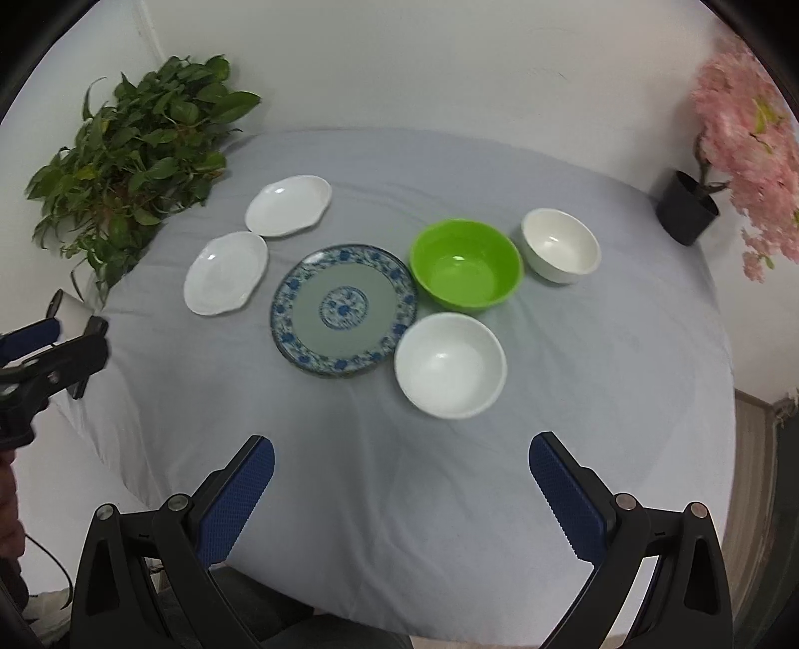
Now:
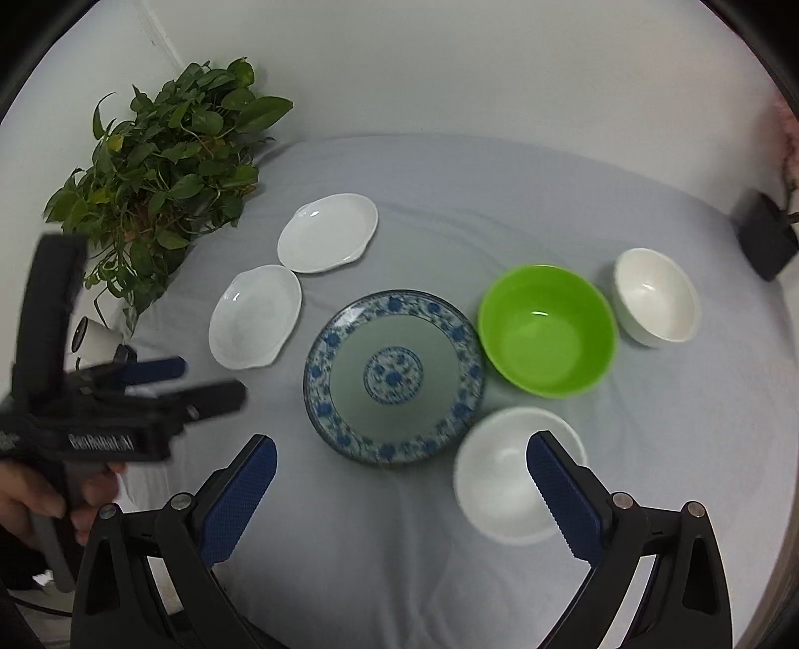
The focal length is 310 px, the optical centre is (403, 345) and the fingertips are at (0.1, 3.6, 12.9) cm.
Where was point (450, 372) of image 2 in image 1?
[390, 302]
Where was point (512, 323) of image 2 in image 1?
[437, 264]
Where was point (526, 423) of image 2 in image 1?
[450, 326]
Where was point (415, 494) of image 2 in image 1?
[364, 396]
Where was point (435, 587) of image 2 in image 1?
[391, 485]
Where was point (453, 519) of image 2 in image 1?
[399, 416]
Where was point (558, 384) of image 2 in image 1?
[475, 301]
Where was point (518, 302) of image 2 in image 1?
[441, 249]
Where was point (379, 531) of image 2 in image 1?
[336, 432]
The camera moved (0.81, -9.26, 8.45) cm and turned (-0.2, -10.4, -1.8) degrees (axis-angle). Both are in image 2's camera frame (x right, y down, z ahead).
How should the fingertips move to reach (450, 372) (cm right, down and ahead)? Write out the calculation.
Same point in image 1: (390, 302)
Lens distortion: small
Without the rotation = (390, 302) rotated by (0.2, 10.4, 1.8) degrees = (448, 301)
Disparity in y = 301 − 372 = -71 px
Pixels from centre = 301 − 345 = -44 px
Depth = (focal length × move down − pixels from centre × move ahead) / disparity = (310 × (-9.26) − (-44) × 8.45) / (-71) = (-2870.6 − (-371.8)) / (-71) = -2498.8 / (-71) = 35.2 cm
Right of the camera ≈ 5.5 cm
Down from the camera ≈ 3.1 cm
Offset = (right, down, depth) − fingertips = (5.5, 3.1, 35.2) − (0.1, 3.6, 12.9) = (5.4, -0.5, 22.3) cm
Between the fingers? no
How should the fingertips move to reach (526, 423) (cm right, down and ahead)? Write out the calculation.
Same point in image 1: (450, 326)
Lens distortion: too large to triangulate
Depth ≈ 26.5 cm
Right of the camera ≈ 11.5 cm
Down from the camera ≈ 7.3 cm
Offset = (right, down, depth) − fingertips = (11.5, 7.3, 26.5) − (0.1, 3.6, 12.9) = (11.4, 3.7, 13.6) cm
Between the fingers? no
